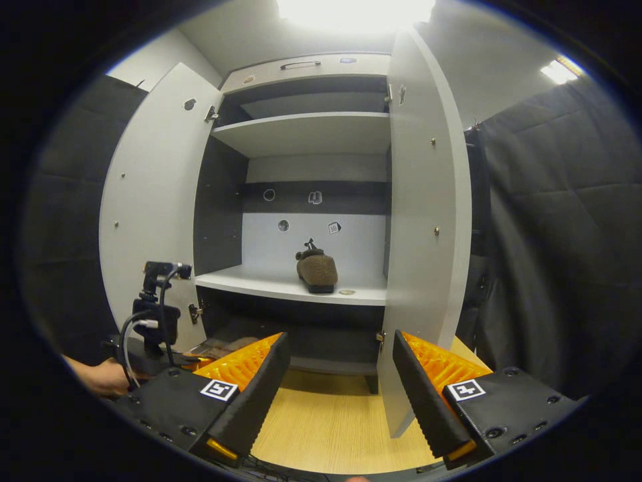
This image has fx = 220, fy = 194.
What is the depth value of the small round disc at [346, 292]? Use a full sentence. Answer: From the viewpoint of this photo, the small round disc at [346, 292] is 454 millimetres away.
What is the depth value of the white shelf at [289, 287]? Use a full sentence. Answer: From the viewpoint of this photo, the white shelf at [289, 287] is 486 millimetres away.
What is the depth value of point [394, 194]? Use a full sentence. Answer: From the viewpoint of this photo, point [394, 194] is 377 millimetres away.
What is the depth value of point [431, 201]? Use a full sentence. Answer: From the viewpoint of this photo, point [431, 201] is 187 millimetres away.
